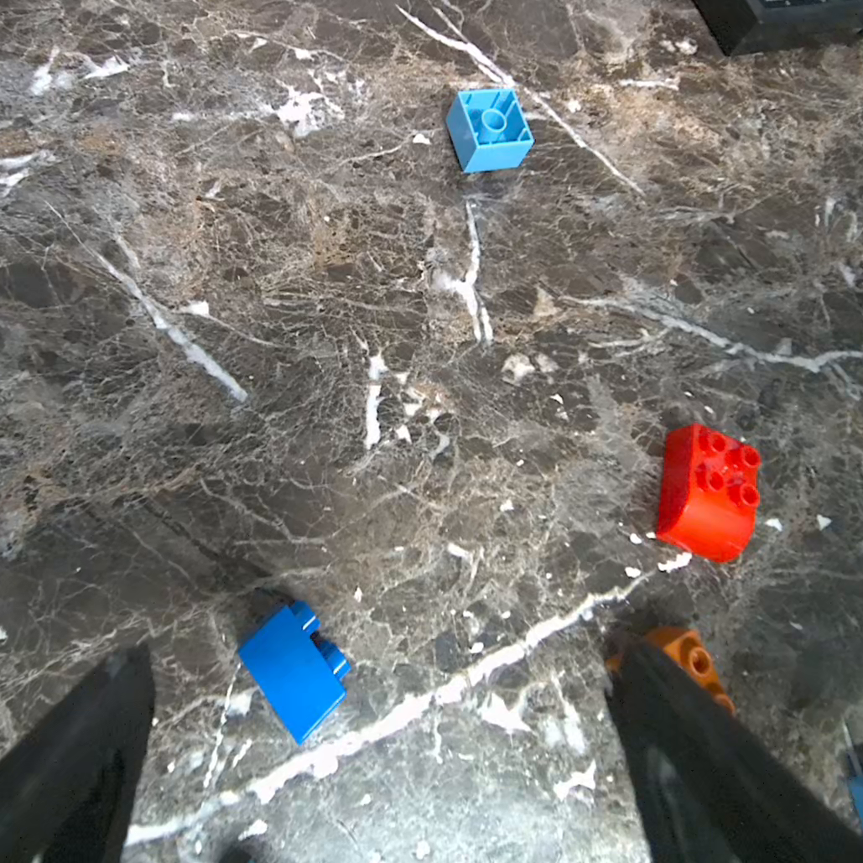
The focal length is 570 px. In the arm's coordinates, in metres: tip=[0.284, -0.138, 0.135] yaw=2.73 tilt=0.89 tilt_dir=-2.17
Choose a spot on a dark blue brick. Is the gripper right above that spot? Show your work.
Dark blue brick: at (293, 671)
Going straight down, the gripper lands at: (311, 639)
Error right in the picture: about -0.005 m
Error up in the picture: about -0.008 m
Picture right, in the arm's axes = (cos(yaw), sin(yaw)) = (cos(2.73), sin(2.73)) = (-0.916, 0.400)
Picture up, in the arm's axes = (-sin(yaw), cos(yaw)) = (-0.400, -0.916)
Move = error right * picture right + error up * picture up = -0.005 * (-0.916, 0.400) + (-0.008) * (-0.400, -0.916) = (0.008, 0.005) m
Goal = tip + move = (0.284, -0.138) + (0.008, 0.005) = (0.292, -0.133) m
Distance to move = sqrt(0.008^2 + 0.005^2) = 0.009 m
Lined up (within 0.02 m)? 0.009 < 0.02, so yes
